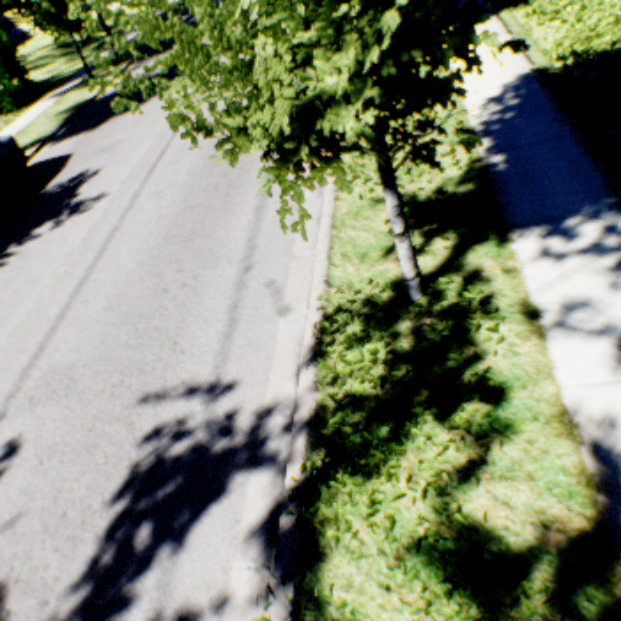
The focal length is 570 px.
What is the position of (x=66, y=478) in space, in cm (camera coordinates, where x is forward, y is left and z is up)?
(529, 235, -159)

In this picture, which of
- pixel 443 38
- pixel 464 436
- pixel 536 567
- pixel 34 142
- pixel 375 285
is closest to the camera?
pixel 443 38

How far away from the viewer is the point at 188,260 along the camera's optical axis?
7825mm

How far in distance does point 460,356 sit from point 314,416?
136cm

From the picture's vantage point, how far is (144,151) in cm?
1215

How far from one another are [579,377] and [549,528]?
4.22 feet

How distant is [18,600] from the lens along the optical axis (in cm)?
444

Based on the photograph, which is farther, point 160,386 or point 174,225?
point 174,225

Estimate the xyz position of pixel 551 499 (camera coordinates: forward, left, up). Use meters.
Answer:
(3.96, -1.52, -1.20)

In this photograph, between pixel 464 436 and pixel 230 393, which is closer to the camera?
pixel 464 436

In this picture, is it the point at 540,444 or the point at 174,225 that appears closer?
the point at 540,444

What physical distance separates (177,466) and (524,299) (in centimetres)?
346

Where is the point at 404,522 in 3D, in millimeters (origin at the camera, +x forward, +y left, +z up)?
(4069, -608, -1426)

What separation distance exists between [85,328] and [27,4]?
1689 cm

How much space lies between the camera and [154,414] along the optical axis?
5.65 metres

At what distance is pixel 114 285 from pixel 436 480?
214 inches

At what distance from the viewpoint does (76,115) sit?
16910mm

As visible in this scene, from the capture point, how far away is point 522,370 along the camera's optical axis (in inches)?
189

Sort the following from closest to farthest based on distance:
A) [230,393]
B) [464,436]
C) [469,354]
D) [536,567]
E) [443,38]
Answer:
[443,38]
[536,567]
[464,436]
[469,354]
[230,393]

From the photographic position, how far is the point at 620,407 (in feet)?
14.3

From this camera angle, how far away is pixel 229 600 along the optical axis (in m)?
4.07

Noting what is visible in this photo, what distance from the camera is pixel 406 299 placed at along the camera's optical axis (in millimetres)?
5808

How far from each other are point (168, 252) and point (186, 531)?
182 inches
